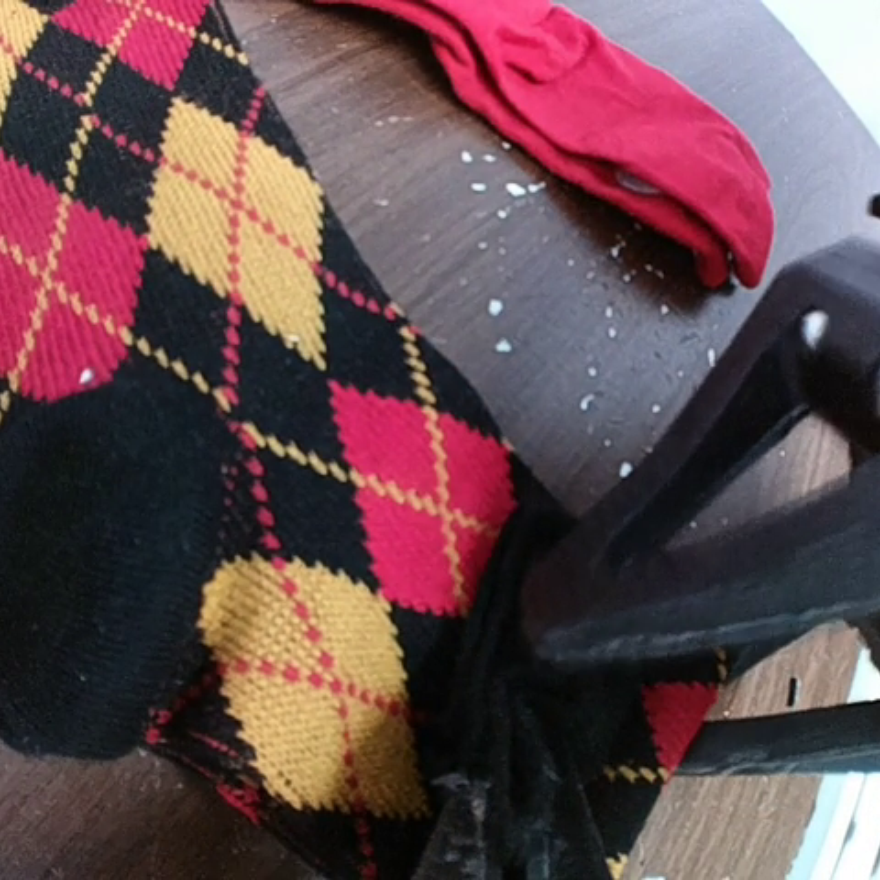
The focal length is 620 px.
- Do the fingers need to come up or go down in the wrist cam's view to aim at the sock at <598, 114>?
A: down
B: up
- B: up
- which way to nudge the arm for the sock at <598, 114>, left or right
A: right
B: left
- A: right
- How much more must the gripper move forward for its fingers to be level with the sock at <598, 114>?
A: 14 centimeters
B: 28 centimeters
- A: 14 centimeters
